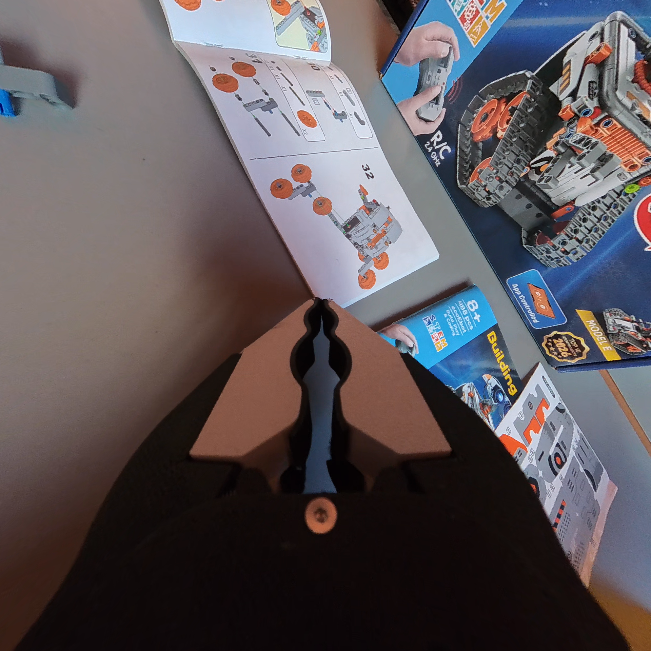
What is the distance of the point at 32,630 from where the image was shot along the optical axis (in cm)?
4.1

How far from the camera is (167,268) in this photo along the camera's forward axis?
0.417 feet

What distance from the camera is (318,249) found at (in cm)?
16.9

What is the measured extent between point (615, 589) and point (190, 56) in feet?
1.544

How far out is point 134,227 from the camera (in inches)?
4.93

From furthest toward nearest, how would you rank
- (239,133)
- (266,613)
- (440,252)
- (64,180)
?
1. (440,252)
2. (239,133)
3. (64,180)
4. (266,613)

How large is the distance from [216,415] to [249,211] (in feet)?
0.398

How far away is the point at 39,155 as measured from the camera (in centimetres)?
11.6

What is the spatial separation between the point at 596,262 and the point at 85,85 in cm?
32.5

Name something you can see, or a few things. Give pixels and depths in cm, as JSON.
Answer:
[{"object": "blue toy box", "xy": [528, 176], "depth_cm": 20.4}, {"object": "sticker sheet", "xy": [556, 458], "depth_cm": 21.7}, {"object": "blue closed booklet", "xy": [454, 338], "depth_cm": 19.6}, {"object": "grey table", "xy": [105, 246], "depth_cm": 11.8}, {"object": "open instruction booklet", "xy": [317, 158], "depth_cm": 18.6}]

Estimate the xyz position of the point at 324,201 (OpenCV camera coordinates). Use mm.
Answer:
(-1, -82, 181)

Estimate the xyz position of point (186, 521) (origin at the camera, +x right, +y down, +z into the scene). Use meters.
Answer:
(-0.025, 0.035, 0.049)

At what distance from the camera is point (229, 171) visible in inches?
6.16

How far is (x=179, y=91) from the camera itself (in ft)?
0.509

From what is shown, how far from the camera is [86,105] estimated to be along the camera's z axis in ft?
0.426

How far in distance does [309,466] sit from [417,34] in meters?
0.322

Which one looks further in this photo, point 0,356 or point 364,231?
point 364,231

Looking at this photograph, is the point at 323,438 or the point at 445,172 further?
the point at 445,172
